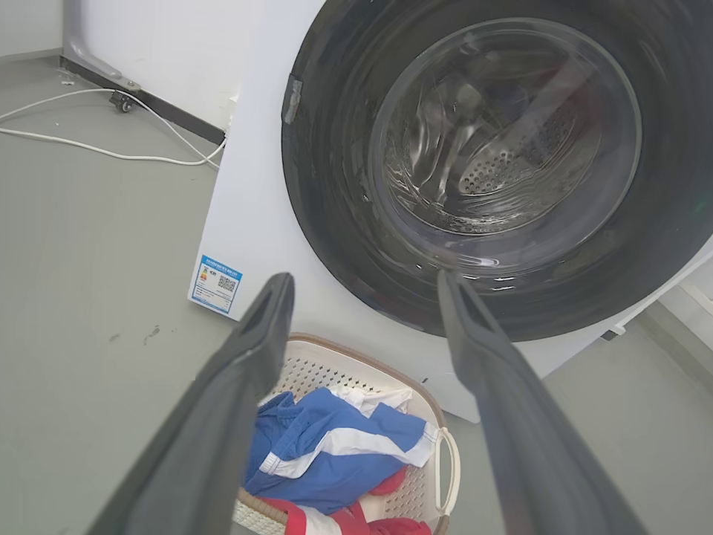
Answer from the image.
what's the gap in depth from the point at x=396, y=44 to the point at x=474, y=257
(in cm) Just the number.

16.4

Please tell me the depth of the point at x=512, y=59 as seen from the camera. (in cm) Just the number.

37.4

For this image, is the point at x=410, y=345 less than 94 cm away from the camera?

yes

